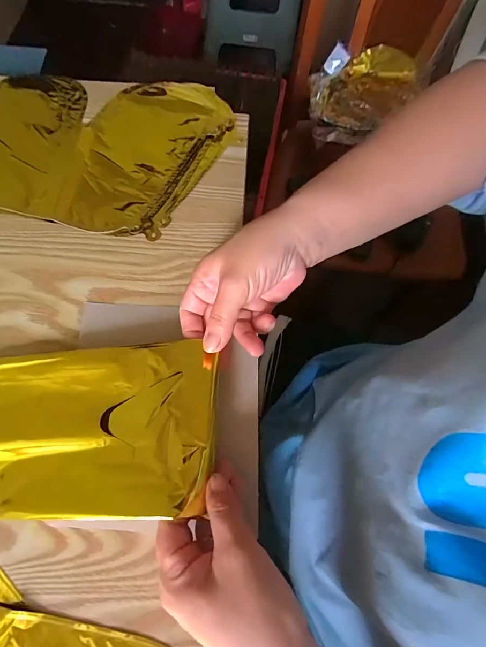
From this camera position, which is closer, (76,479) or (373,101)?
(76,479)

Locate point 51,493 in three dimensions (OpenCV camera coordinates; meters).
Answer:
(-0.146, 0.129, 0.239)

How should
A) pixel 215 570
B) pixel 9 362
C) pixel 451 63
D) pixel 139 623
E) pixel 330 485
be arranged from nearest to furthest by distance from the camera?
1. pixel 215 570
2. pixel 139 623
3. pixel 9 362
4. pixel 330 485
5. pixel 451 63

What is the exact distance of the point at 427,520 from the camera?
0.201 meters

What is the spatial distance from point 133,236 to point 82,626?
33.6cm

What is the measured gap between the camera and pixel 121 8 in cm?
164.2

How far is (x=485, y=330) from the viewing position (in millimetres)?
245

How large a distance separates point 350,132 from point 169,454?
77.6 centimetres

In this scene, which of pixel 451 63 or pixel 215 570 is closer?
pixel 215 570

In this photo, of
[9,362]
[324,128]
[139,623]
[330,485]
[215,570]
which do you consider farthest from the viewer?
[324,128]

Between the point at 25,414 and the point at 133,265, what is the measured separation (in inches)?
6.70

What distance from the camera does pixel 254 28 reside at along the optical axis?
1.576m

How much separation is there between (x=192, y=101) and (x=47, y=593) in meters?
0.510

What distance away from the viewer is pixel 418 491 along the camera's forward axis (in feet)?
0.697

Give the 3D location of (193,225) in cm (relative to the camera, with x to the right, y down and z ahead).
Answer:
(-5.7, -10.0, 37.1)

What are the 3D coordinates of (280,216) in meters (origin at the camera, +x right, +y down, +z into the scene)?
(0.022, -0.075, 0.265)

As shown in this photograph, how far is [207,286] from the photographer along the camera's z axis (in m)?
0.288

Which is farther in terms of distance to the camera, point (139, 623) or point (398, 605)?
point (139, 623)

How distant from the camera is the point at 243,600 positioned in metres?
0.179

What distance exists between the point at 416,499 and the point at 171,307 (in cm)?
23.7

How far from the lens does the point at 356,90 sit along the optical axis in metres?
0.852

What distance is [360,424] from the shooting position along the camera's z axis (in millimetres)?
313

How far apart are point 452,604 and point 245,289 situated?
206 millimetres
